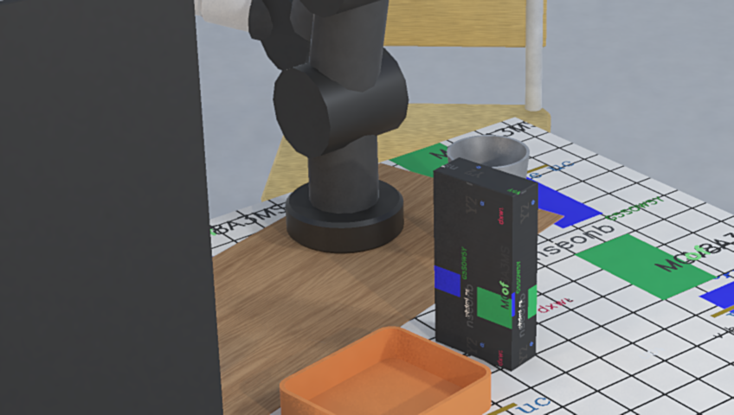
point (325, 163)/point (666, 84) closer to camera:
point (325, 163)
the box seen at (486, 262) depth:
1.66 meters
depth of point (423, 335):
1.75 meters
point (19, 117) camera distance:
1.27 meters
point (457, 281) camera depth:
1.69 meters
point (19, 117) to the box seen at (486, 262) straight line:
0.53 meters
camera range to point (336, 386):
1.66 meters
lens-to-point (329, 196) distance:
1.90 meters
